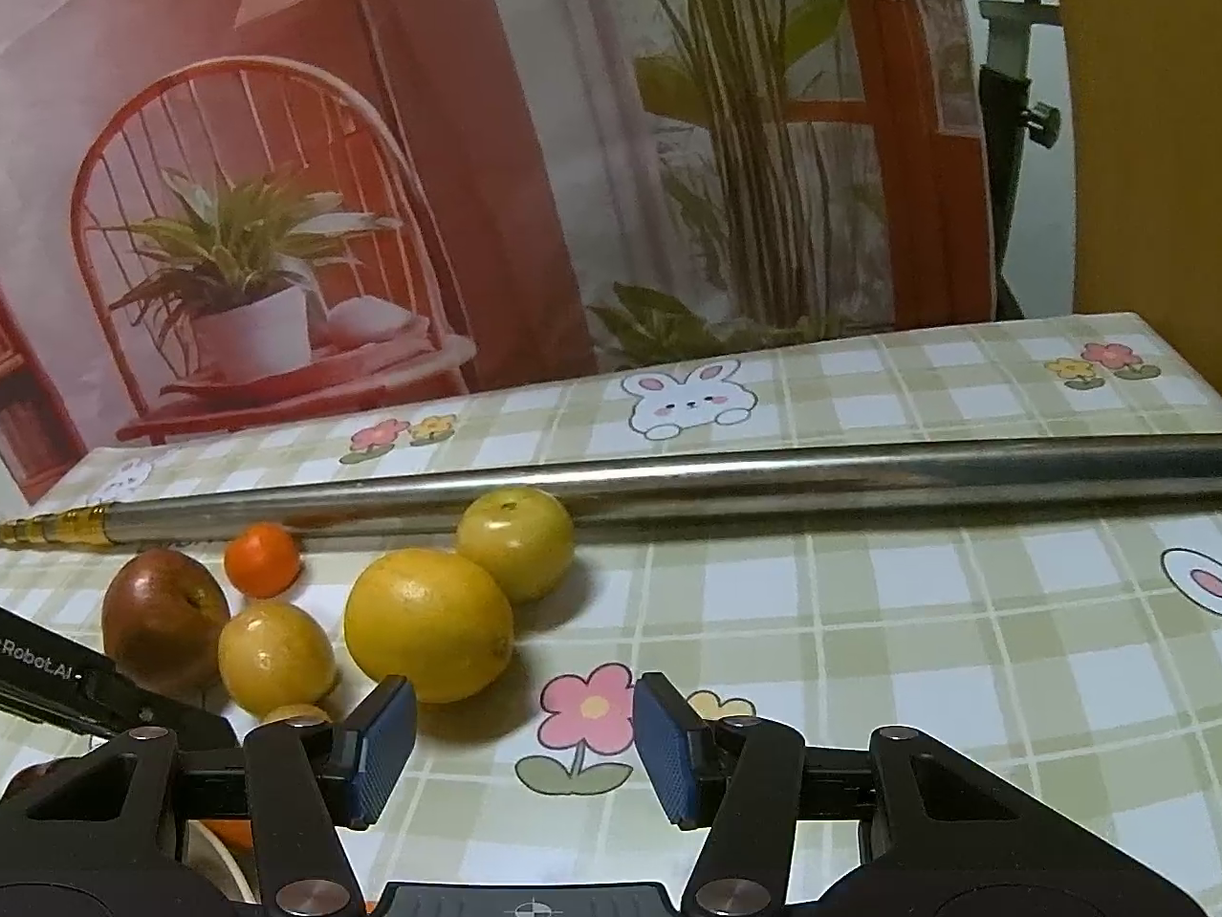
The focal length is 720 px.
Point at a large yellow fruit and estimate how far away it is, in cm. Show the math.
Position in the image: (426, 619)
Endpoints: (352, 590), (509, 659)
Apparent span = √((509 − 352)² + (659 − 590)²) = 171 px
Real span ≈ 6.0 cm
Depth = focal length × real span ÷ apparent span = 720 × 6.0 ÷ 171 = 25.3 cm
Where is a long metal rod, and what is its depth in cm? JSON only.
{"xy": [1096, 468], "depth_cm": 22.1}
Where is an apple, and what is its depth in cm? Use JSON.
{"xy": [162, 610], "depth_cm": 27.4}
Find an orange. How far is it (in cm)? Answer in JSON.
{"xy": [262, 562], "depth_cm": 33.4}
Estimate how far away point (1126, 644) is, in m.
0.179
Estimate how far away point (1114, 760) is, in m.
0.152
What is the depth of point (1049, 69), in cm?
52.5
